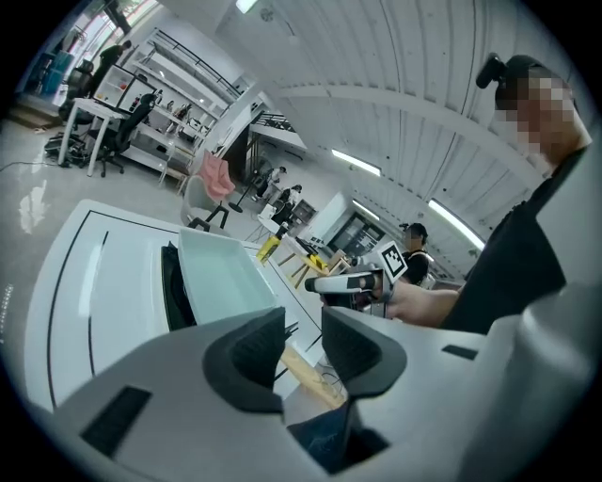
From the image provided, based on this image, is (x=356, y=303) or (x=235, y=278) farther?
(x=235, y=278)

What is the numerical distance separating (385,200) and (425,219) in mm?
1321

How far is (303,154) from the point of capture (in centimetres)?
481.5

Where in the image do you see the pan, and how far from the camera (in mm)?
(217,278), 262 mm

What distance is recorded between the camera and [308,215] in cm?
466.7

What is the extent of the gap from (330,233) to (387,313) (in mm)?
4902

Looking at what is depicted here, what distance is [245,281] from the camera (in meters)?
0.306

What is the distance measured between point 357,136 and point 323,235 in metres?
3.479

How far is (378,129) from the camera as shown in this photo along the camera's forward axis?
180.0 centimetres

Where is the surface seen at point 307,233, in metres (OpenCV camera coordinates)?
(0.185, -0.225, 4.750)

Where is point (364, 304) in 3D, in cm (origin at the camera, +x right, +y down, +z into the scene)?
(11.9, 12.1, 24.2)

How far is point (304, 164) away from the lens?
479.6cm

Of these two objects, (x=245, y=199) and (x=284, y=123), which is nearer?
(x=245, y=199)

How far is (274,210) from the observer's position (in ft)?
5.379

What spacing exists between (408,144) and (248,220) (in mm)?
3409

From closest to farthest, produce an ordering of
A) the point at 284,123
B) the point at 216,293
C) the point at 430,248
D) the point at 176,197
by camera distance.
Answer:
the point at 216,293 < the point at 176,197 < the point at 430,248 < the point at 284,123

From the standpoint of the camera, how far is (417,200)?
2.517 meters

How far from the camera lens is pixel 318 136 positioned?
3.311 metres
